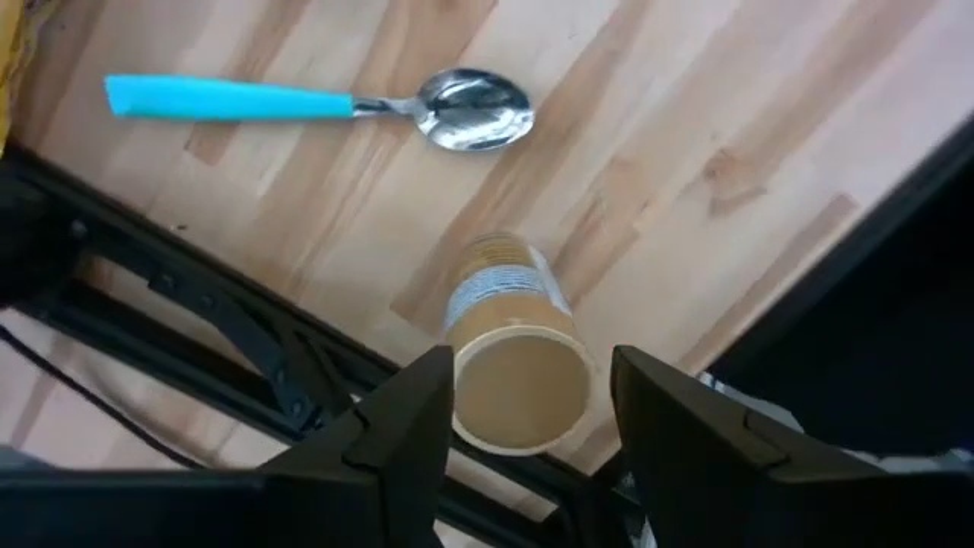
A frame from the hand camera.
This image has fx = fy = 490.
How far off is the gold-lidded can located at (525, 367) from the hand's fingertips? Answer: 6.8cm.
